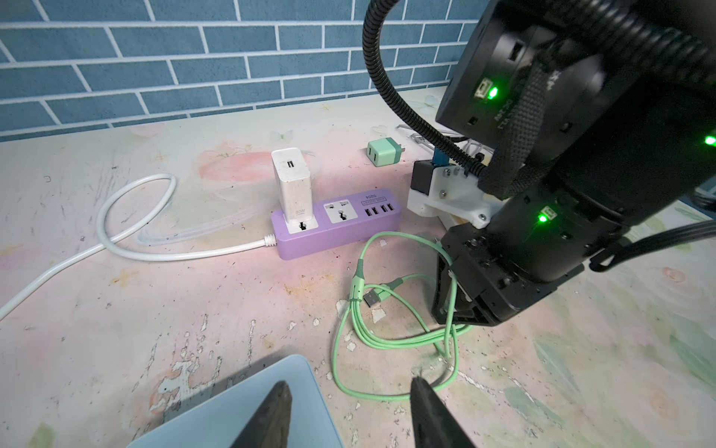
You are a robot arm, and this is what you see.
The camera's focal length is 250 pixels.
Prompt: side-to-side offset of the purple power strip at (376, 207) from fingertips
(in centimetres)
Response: Best guess: 3.2 centimetres to the right.

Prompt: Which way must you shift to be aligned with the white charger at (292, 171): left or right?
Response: From what I can see, left.

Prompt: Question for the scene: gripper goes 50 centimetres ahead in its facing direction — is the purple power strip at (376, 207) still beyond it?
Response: No

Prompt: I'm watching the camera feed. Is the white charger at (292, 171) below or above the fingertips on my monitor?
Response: The white charger at (292, 171) appears above the fingertips in the camera image.

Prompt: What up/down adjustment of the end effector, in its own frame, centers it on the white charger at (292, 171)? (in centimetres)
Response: The gripper should go 3.1 centimetres up.

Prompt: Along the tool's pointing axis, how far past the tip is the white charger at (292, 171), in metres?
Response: Around 0.192 metres forward.

